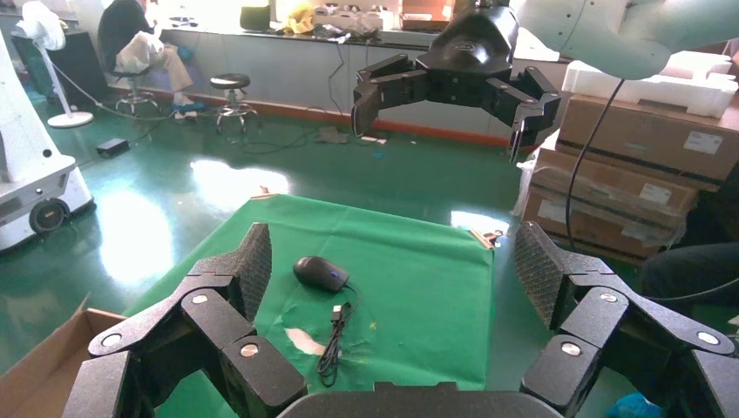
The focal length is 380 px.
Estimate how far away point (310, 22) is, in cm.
280.5
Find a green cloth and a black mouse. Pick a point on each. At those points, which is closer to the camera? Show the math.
Green cloth: at (416, 263), depth ≈ 72.8 cm
Black mouse: at (319, 273), depth ≈ 65.2 cm
Comparison: 65.2 < 72.8
Closer to the camera: black mouse
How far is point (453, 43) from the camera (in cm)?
33.7
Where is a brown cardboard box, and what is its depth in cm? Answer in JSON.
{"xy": [673, 145], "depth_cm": 156.8}
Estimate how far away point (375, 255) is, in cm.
74.1
